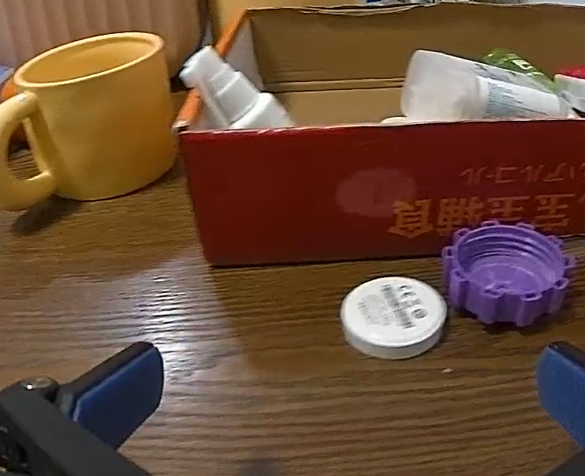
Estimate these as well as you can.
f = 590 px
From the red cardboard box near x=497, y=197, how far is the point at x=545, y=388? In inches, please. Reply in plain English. About 5.1 in apart.
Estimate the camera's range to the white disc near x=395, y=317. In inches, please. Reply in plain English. Close to 8.8 in.
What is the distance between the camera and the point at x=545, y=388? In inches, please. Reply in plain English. 5.1 in.
